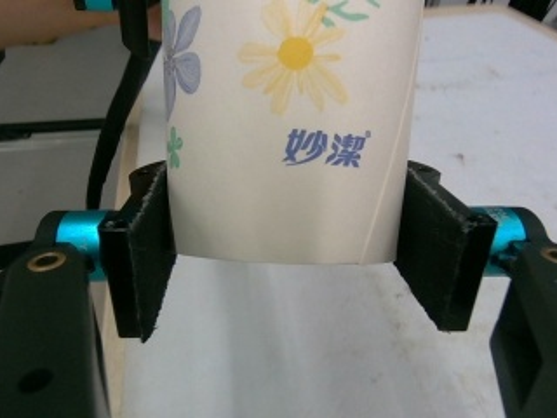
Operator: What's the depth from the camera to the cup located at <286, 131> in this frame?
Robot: Roughly 0.07 meters.
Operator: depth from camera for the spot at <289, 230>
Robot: Close to 0.07 meters.
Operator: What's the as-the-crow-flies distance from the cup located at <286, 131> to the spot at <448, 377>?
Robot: 0.17 meters
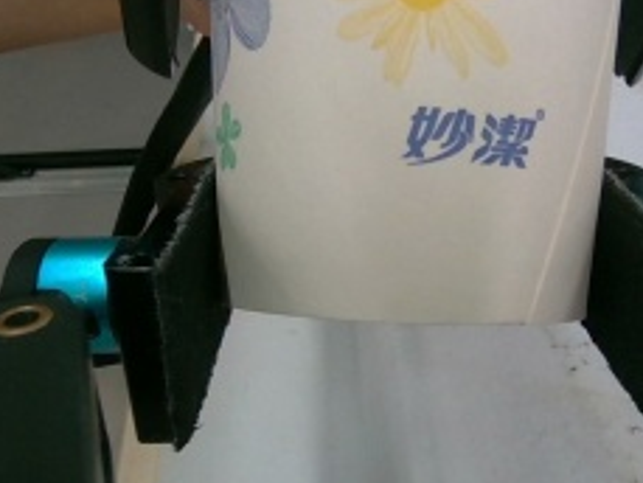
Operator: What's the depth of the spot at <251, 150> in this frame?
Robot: Roughly 0.08 meters.
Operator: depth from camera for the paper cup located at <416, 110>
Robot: Close to 0.07 meters.
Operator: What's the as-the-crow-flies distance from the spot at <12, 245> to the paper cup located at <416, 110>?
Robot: 1.43 meters
